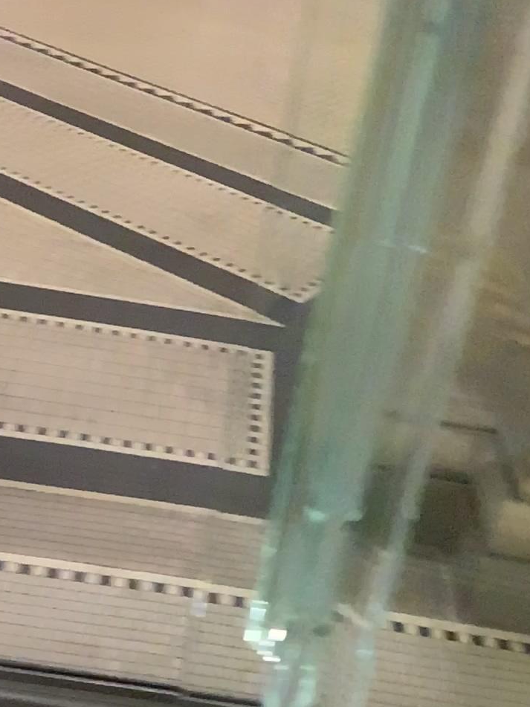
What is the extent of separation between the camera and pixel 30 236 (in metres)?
1.35

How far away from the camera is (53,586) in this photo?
1.89 metres

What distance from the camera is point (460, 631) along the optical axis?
6.45 ft

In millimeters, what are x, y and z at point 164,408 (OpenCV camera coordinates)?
(-121, 66, 1432)

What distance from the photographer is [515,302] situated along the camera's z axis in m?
2.02

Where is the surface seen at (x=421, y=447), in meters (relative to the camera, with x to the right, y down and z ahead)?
(0.14, 0.08, 1.08)

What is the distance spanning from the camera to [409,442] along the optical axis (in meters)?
1.07

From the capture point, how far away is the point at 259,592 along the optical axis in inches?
55.4

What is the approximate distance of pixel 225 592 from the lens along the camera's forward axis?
6.36 feet

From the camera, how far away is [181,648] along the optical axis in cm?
181

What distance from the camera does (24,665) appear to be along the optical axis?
66.3 inches
